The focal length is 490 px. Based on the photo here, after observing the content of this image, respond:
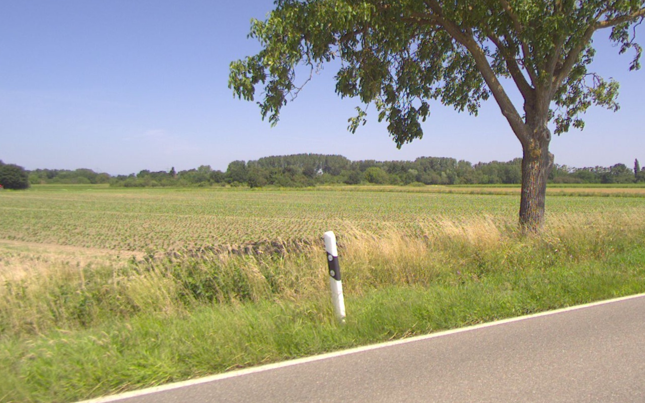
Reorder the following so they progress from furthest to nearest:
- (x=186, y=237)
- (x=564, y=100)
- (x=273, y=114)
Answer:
1. (x=186, y=237)
2. (x=564, y=100)
3. (x=273, y=114)

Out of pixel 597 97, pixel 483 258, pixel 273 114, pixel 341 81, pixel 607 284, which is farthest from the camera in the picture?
pixel 597 97

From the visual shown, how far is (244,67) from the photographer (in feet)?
28.3

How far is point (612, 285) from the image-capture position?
694cm

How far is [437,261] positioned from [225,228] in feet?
62.7

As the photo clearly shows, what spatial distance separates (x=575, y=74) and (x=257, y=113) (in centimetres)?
1079

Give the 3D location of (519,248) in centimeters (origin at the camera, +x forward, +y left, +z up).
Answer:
(863, -353, -81)

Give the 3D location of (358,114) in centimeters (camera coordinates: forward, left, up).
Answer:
(934, -70, 161)

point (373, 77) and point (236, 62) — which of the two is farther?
point (373, 77)

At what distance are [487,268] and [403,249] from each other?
158cm

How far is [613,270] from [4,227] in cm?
3056

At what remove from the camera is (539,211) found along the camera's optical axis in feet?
37.0

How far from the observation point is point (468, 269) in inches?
311

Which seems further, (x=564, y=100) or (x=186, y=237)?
(x=186, y=237)

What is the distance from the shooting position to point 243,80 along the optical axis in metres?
8.42

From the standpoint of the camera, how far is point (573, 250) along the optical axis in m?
9.55

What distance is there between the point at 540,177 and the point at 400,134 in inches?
135

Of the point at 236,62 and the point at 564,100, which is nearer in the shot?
the point at 236,62

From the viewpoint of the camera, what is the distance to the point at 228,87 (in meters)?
8.89

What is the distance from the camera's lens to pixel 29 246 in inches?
719

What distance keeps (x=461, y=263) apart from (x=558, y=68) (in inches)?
238

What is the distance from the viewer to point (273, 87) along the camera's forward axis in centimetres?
971

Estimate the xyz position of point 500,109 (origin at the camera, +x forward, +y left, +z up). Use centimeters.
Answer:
(1091, -408, 201)
